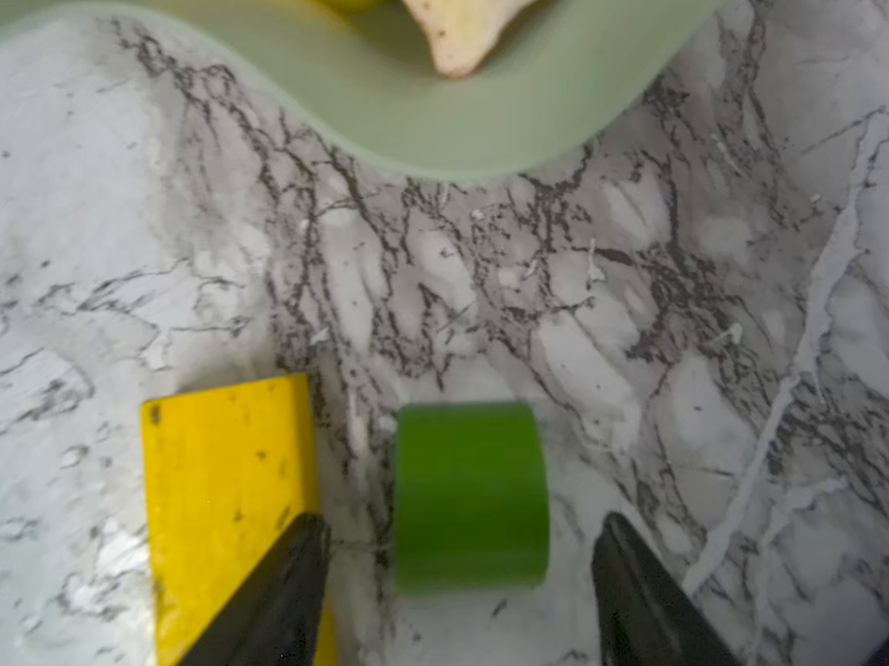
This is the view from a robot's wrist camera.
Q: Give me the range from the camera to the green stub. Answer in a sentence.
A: The green stub sits about 4.1in away.
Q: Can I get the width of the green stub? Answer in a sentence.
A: I'd say 1.2in.
